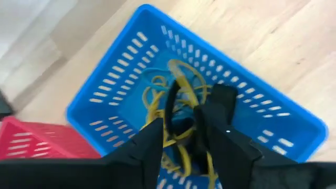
Judging by eye, the basket seen at (126,79) is 16.6 cm from the camera.
Relative to the camera, the surface at (180,97) sits at a depth of 16.3 cm.
From the lens, the surface at (195,14) is about 17.9 cm away.
The camera sees the surface at (252,10) at a depth of 16.7 cm.
The surface at (327,147) appears at a camera distance of 14.9 cm.
The distance of the basket seen at (126,79) from the surface at (327,147) is about 19.3 cm.
distance from the surface at (252,10) to the surface at (312,37) is roughly 6.0 cm
Between the surface at (259,10) and the surface at (92,129), the more distant from the lens is the surface at (259,10).
